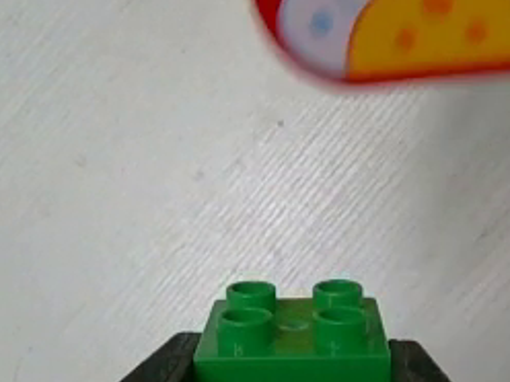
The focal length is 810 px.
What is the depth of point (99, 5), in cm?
36.1
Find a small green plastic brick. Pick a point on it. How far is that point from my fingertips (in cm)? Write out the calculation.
Where the fingertips would meet: pixel (296, 357), depth ≈ 14.9 cm
Small green plastic brick: pixel (293, 372), depth ≈ 12.8 cm
Ahead = object depth − fingertip depth = 12.8 − 14.9 = -2.1 cm
Right of the fingertips ≈ 0.0 cm
Down from the fingertips ≈ 0.0 cm
Straight-line distance = √(ahead² + right² + down²) = √((-2.1)² + 0.0² + 0.0²) = 2.1 cm
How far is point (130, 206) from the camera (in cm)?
34.8
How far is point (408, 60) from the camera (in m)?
0.142
